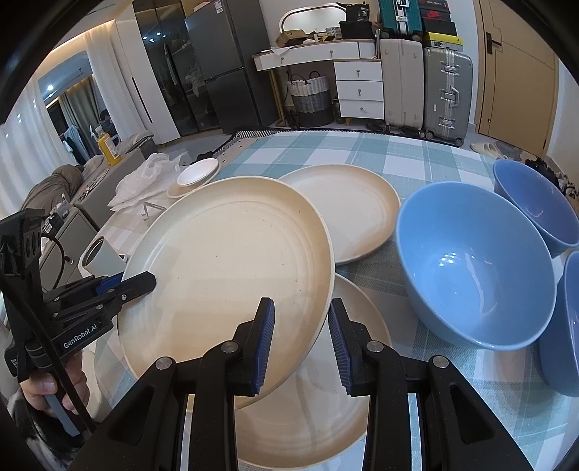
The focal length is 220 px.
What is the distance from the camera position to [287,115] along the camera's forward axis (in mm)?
1974

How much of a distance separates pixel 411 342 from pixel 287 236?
166 millimetres

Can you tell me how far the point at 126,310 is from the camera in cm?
15.4

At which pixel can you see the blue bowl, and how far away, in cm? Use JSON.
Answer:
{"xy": [474, 268], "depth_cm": 20.8}

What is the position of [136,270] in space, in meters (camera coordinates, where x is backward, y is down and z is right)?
(-0.180, 0.021, -0.165)

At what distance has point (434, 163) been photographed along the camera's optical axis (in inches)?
15.12

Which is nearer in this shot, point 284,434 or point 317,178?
point 284,434

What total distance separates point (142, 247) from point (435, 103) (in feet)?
6.314

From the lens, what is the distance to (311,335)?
0.123 metres

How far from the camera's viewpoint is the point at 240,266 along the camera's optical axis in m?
0.180

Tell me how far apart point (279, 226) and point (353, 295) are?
0.321 ft

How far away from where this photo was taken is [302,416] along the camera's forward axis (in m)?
0.159

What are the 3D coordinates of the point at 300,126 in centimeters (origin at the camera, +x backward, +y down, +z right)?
(-190.3, -119.1, 0.7)

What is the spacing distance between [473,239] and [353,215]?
0.582ft

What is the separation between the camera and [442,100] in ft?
3.700

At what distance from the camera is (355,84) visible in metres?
1.386

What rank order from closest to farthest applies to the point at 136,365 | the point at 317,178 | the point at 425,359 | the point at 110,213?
the point at 136,365
the point at 425,359
the point at 317,178
the point at 110,213

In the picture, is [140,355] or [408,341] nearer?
[140,355]
